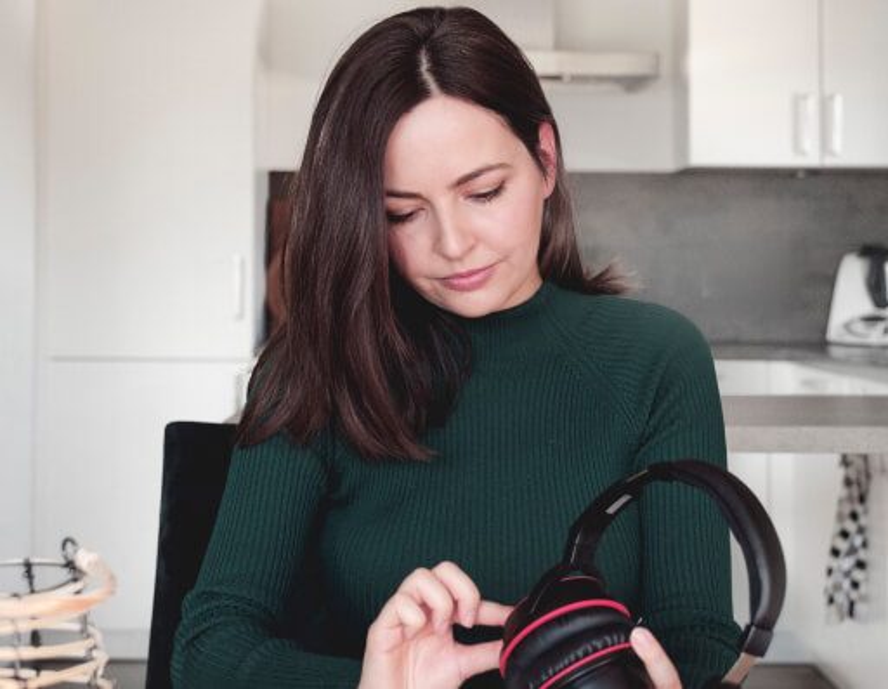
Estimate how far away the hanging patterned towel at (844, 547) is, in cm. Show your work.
Endpoints: (859, 453), (842, 621)
Real size: about 38.7 cm
Apparent size = sqrt((859 - 842)^2 + (621 - 453)^2) = 169 px
Focal length: about 1220 px
Distance = focal length * real size / apparent size = 1220 * 38.7 / 169 = 279.4 cm
